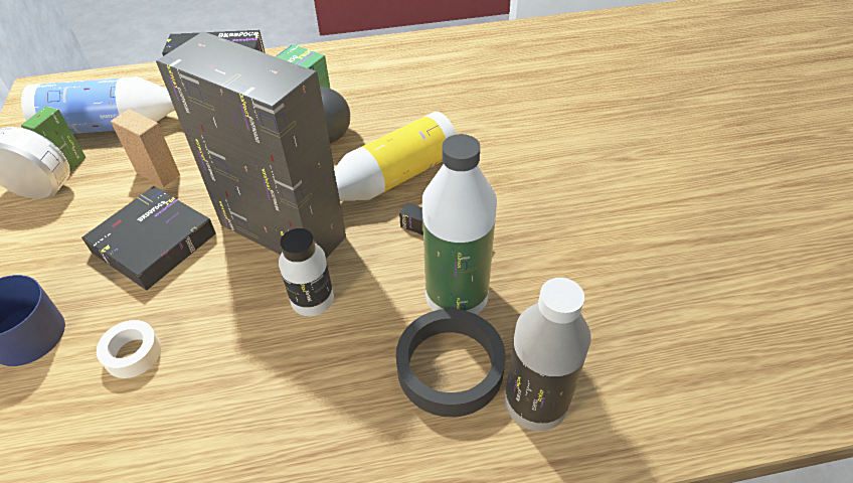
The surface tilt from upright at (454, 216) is 26°.
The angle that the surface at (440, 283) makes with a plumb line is 0°.
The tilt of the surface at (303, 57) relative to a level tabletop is 0°.
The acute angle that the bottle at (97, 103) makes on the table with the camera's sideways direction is 6°.
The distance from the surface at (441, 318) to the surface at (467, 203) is 13.1 cm.
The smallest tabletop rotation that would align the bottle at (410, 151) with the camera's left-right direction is 37°.
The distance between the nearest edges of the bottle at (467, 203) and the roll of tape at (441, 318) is 0.4 cm.
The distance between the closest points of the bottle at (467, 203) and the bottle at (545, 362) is 7.5 cm.
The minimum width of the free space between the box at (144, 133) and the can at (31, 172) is 6.2 cm.
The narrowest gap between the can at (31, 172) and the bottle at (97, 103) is 6.1 cm.
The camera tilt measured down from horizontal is 49°.
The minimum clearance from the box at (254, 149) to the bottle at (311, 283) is 1.2 cm.
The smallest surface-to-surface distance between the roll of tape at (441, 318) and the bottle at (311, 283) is 8.9 cm.
